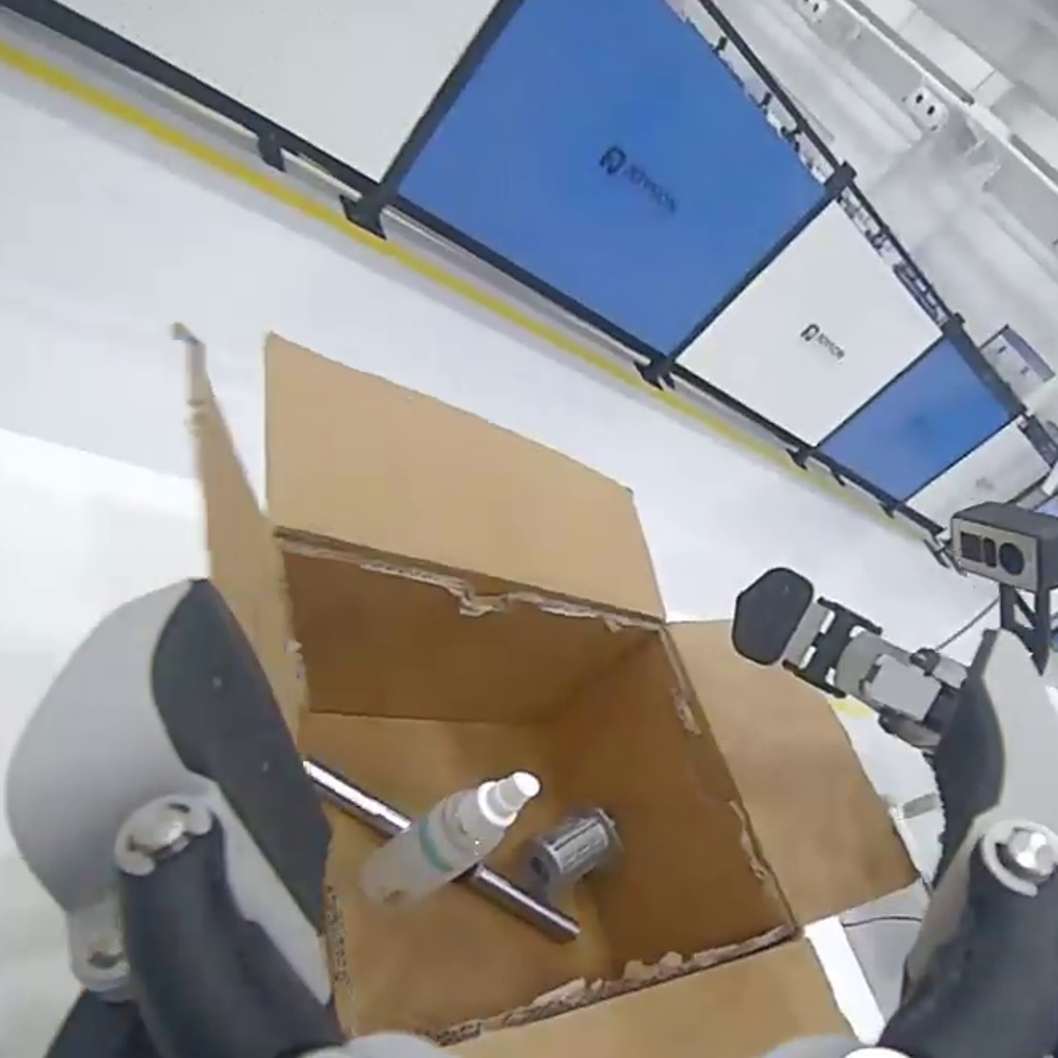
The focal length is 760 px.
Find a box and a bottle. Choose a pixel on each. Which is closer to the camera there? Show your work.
Box: pixel (465, 474), depth ≈ 47.7 cm
Bottle: pixel (447, 840), depth ≈ 41.1 cm
Depths: 41.1 < 47.7
Closer to the camera: bottle
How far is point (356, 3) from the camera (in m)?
1.882
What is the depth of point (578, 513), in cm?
55.2
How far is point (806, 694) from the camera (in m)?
0.590
